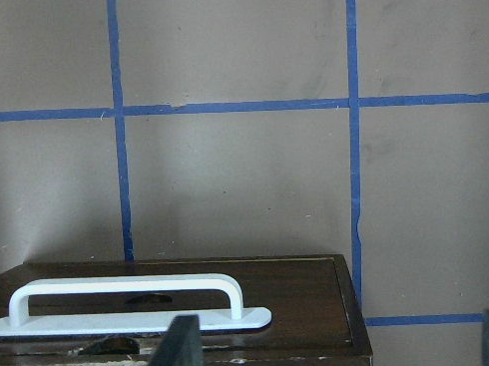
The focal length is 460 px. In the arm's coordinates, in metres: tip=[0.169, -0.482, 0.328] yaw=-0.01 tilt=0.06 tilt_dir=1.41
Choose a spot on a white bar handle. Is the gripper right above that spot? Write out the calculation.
White bar handle: at (223, 282)
Where the gripper would land: (315, 195)
Gap right in the picture ≈ -0.074 m
Gap up in the picture ≈ -0.045 m
Picture right, in the arm's axes = (cos(yaw), sin(yaw)) = (cos(-0.01), sin(-0.01)) = (1.000, -0.010)
Picture up, in the arm's axes = (-sin(yaw), cos(yaw)) = (0.010, 1.000)
Move = gap right · picture right + gap up · picture up = -0.074 · (1.000, -0.010) + (-0.045) · (0.010, 1.000) = (-0.074, -0.044) m
Goal = tip + move = (0.169, -0.482) + (-0.074, -0.044) = (0.095, -0.526) m
Distance to move = √((-0.074)² + (-0.044)²) = 0.086 m
Lined up (within 0.02 m)? 0.086 ≥ 0.02, so no
